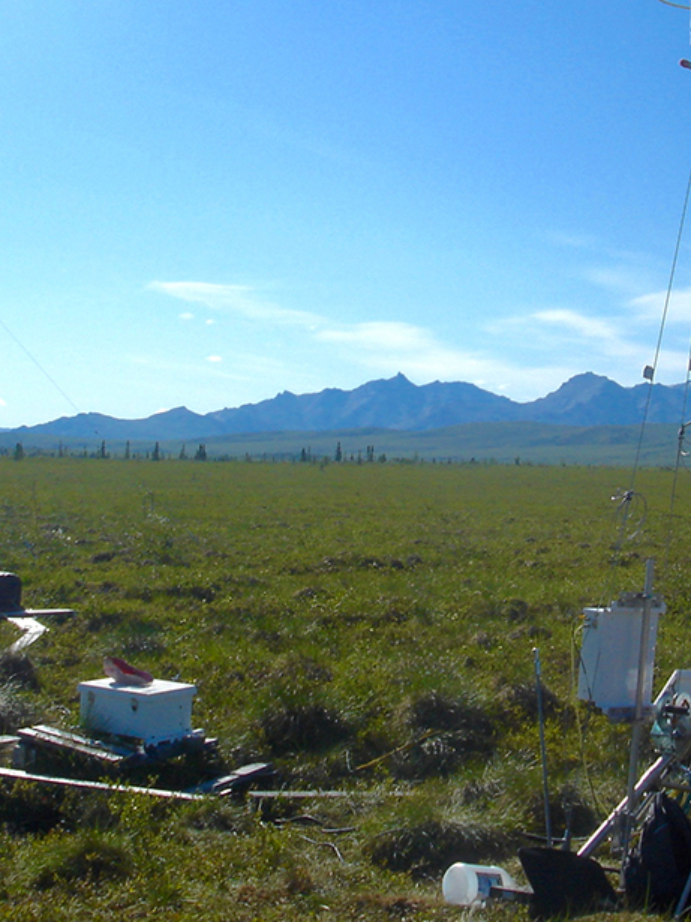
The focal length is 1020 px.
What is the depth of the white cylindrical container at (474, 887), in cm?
550.4
